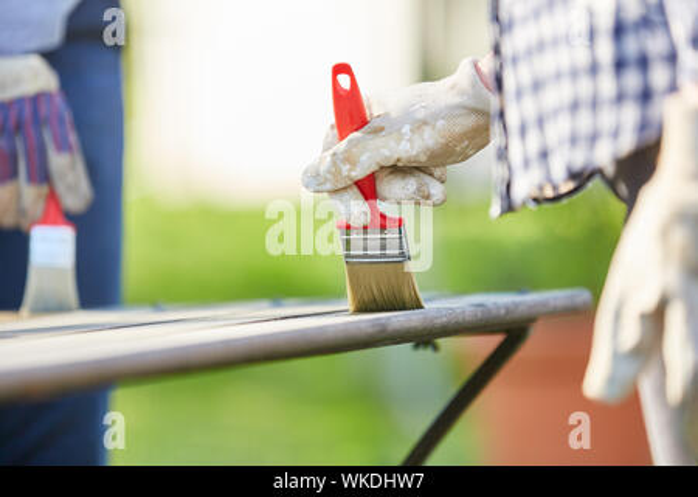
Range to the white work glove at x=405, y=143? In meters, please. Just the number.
1.231

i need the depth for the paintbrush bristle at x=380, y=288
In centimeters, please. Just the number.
127.1

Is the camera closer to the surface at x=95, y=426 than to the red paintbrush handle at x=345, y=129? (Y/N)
N

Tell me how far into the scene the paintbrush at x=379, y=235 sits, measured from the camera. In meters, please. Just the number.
1.273

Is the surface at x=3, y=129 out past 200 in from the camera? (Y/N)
N

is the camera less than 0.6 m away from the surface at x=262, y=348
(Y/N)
N

